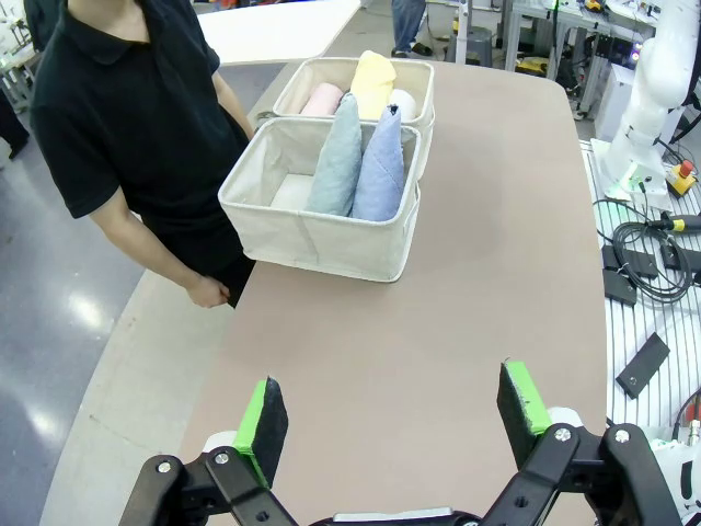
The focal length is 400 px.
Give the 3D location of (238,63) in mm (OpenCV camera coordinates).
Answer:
(-366, -675, 1157)

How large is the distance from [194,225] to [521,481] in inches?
31.54

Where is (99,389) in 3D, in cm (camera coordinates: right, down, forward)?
(-113.0, 55.3, 148.7)

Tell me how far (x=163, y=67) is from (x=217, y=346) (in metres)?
1.231

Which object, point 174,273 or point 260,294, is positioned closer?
point 260,294

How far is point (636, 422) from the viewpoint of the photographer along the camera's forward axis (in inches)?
22.33

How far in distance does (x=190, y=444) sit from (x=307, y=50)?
1136 mm

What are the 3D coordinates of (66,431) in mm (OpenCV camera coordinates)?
(-1300, 753, 1381)

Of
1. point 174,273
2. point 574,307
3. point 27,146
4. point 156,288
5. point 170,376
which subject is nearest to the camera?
point 574,307

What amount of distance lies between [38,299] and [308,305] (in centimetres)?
212.8

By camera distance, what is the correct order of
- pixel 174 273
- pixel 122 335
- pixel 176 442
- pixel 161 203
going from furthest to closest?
pixel 122 335 > pixel 176 442 > pixel 174 273 > pixel 161 203

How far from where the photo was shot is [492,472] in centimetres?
45.1

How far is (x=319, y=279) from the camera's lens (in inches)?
25.18

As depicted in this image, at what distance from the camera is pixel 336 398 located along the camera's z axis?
0.531 meters

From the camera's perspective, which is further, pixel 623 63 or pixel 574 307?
pixel 623 63

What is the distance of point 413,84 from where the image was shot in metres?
0.779

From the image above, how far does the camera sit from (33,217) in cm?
222.5

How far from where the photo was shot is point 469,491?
44.1 centimetres

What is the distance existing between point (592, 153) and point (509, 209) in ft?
1.759

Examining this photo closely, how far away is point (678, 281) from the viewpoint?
709 mm

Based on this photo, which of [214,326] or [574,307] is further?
[214,326]

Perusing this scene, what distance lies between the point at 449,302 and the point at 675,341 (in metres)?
0.565

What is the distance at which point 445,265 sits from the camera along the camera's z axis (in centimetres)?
63.2
